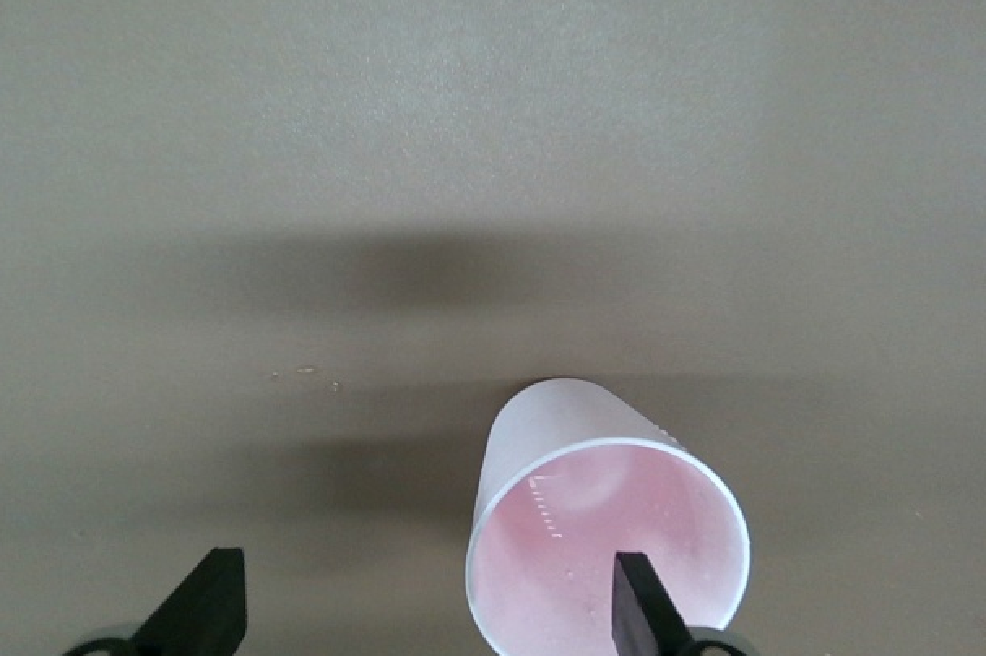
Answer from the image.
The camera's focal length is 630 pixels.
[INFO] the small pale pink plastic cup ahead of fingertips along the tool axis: 76 mm
